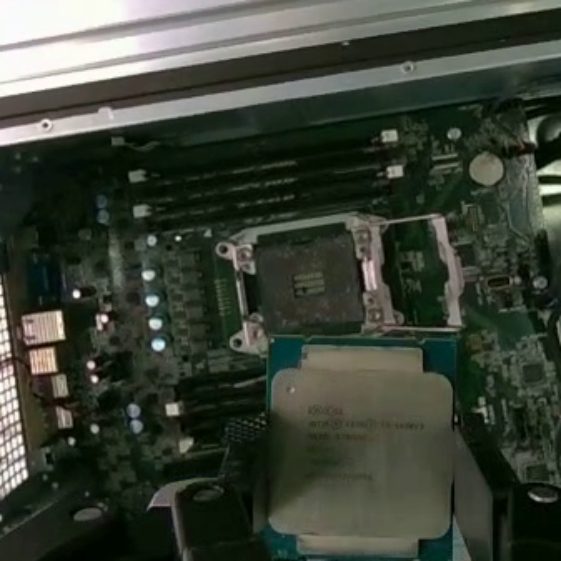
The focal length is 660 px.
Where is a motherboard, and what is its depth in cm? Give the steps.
Position in the image: (175, 253)
Endpoints: (22, 339), (549, 291)
Size in the image = √((549 - 22)² + (339 - 291)²) = 529 px
Physical size ≈ 30.1 cm
Distance from the camera = focal length × physical size / size in the image = 660 × 30.1 / 529 = 37.6 cm
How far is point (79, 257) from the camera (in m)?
0.394
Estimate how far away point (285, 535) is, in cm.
15.3
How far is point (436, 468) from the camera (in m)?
0.151
